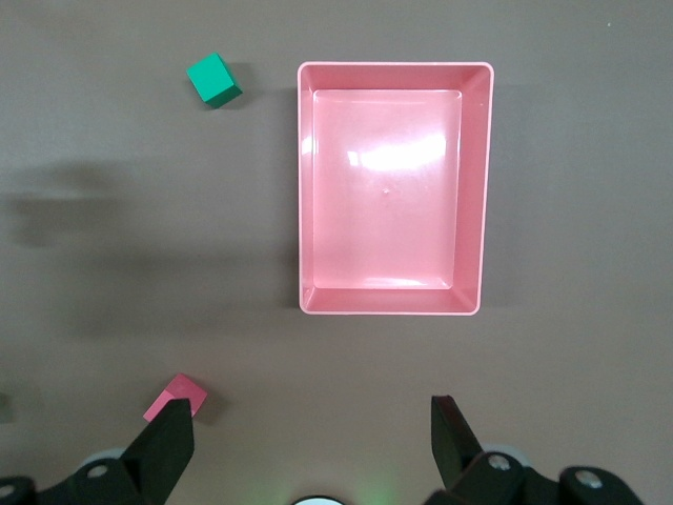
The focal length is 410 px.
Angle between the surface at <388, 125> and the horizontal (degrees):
0°
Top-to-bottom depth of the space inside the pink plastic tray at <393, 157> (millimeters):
87mm
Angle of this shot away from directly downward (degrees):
10°
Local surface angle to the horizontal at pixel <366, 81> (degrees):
82°
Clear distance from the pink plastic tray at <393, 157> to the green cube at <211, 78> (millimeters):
86mm
